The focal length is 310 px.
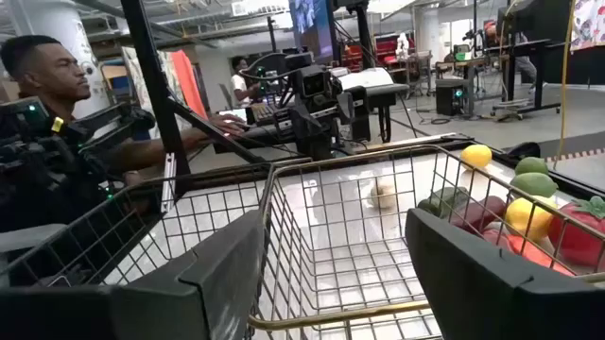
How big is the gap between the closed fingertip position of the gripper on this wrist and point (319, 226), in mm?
357

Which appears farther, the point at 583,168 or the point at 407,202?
the point at 583,168

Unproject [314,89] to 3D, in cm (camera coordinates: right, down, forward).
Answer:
(1.5, -15.9, 59.5)

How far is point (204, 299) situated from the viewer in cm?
6.1

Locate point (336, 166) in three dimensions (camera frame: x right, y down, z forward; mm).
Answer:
(75, -12, 784)

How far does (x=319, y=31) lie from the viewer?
1.110 m

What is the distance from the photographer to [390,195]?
1.786 feet

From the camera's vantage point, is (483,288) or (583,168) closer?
(483,288)

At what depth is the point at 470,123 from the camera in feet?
13.764

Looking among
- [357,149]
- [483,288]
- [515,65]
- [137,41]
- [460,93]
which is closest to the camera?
[483,288]

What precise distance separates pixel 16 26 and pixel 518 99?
648.5 cm

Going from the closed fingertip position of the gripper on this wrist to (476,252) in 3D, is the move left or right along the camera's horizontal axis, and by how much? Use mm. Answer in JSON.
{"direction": "right", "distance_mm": 30}

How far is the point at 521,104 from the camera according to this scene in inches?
167.36

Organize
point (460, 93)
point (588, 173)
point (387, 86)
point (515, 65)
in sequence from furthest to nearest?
point (460, 93), point (515, 65), point (588, 173), point (387, 86)

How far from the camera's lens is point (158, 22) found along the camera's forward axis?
4746mm

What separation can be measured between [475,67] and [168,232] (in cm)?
510.8

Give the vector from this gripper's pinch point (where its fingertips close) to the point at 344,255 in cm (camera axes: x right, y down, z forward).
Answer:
(4.1, 9.6, 30.9)

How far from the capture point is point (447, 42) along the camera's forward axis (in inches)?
191.60

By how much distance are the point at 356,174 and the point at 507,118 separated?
432.6 centimetres

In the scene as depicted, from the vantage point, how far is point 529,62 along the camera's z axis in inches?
163.30

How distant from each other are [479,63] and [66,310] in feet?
17.375

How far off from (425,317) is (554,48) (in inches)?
199.33

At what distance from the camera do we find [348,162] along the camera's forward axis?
78.3 centimetres

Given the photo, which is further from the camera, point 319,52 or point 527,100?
point 527,100

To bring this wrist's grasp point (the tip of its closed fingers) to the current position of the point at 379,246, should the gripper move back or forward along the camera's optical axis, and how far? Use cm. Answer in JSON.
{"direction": "forward", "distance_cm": 31.7}

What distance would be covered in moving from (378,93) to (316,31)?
12.78 inches

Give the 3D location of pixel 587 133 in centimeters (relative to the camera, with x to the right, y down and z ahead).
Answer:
(280.0, -37.7, 304.2)
